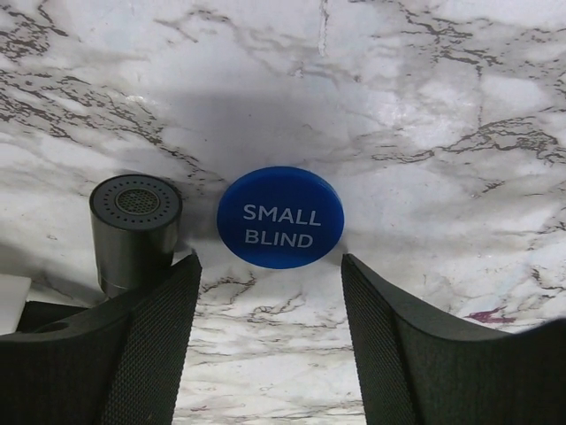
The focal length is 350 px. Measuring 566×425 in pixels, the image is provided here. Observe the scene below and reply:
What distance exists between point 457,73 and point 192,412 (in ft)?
0.881

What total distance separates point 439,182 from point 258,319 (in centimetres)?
10.9

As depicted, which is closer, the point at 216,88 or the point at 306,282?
the point at 216,88

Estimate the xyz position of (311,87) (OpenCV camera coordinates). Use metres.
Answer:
(0.008, -0.039, 0.104)

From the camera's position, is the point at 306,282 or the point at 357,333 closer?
the point at 357,333

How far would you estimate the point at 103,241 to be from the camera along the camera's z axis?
4.37 inches

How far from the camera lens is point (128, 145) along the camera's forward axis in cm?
11.5

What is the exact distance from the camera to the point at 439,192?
5.08 inches

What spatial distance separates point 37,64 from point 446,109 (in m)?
0.123

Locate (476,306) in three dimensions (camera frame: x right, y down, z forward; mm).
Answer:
(97, 46, 175)

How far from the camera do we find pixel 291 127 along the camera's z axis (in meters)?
0.112

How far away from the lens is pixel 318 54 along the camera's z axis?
0.098 metres

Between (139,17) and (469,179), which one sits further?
(469,179)

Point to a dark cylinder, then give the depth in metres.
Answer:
[135, 230], 0.106 metres

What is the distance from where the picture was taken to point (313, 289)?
164mm

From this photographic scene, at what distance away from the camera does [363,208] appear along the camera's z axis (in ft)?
0.438

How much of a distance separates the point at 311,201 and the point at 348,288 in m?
0.037

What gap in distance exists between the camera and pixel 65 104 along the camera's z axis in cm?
10.6
